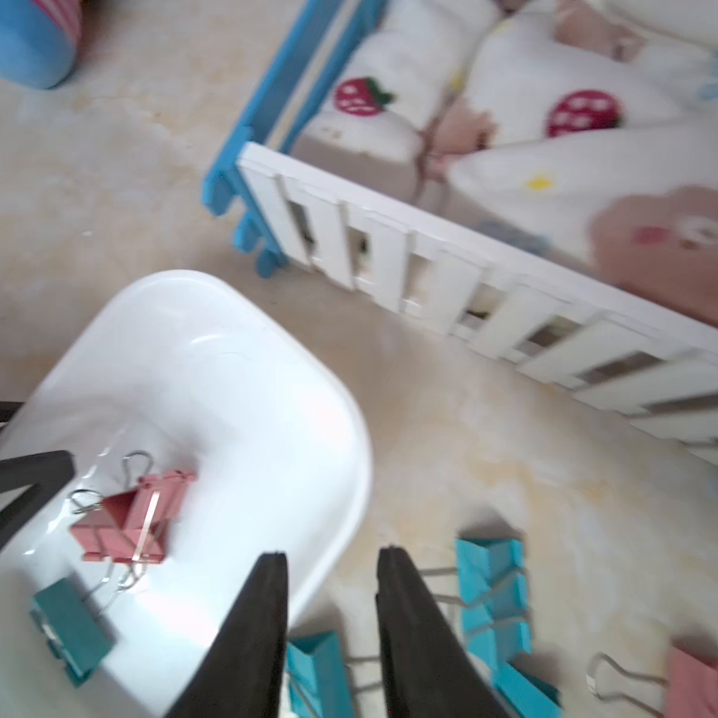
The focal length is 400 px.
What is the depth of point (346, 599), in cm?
22.8
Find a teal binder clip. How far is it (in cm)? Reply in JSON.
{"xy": [489, 562], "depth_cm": 20.1}
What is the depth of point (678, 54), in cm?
23.4
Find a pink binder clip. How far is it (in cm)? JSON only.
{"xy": [700, 684], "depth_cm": 18.6}
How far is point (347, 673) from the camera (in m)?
0.221
